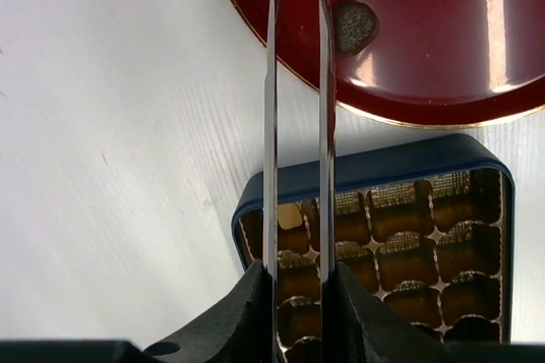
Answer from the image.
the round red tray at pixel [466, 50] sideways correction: right by 10.7 cm
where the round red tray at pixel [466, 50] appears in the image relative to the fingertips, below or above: above
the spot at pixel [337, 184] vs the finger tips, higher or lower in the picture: higher
